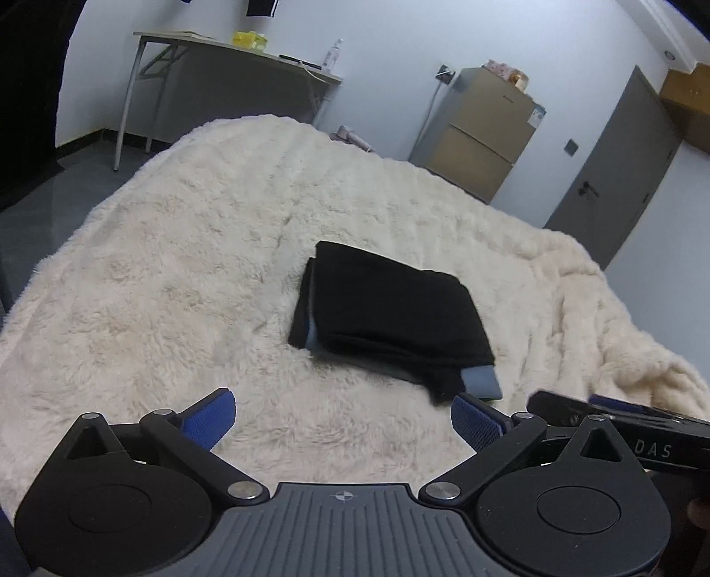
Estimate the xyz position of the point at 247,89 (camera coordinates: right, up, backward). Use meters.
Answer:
(-0.508, 1.217, -1.429)

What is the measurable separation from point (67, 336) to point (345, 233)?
1.271 feet

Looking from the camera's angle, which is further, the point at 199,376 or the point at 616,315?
the point at 616,315

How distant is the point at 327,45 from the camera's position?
129.8 centimetres

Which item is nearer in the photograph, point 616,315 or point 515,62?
point 616,315

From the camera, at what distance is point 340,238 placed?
47.0 cm

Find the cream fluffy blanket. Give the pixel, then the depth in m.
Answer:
(187, 249), 0.317 m

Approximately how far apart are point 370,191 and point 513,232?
19.07 inches

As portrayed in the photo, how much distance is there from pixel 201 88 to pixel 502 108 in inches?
60.69

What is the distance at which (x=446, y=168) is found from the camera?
138.0 cm

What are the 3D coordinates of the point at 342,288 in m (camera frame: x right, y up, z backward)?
(-0.001, 0.031, -0.355)

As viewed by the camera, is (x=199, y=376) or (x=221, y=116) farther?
(x=221, y=116)

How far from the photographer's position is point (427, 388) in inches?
12.63

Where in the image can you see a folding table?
(213, 41)

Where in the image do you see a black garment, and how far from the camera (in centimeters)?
[391,311], 35.1 centimeters

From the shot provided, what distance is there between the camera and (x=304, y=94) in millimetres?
1463

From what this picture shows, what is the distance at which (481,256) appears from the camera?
650mm

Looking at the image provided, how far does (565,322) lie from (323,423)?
54.1 cm

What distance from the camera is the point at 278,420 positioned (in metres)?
0.24

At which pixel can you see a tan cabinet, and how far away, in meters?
(484, 133), 1.246 meters

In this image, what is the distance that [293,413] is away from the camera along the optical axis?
0.25 meters

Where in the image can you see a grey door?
[617,178]
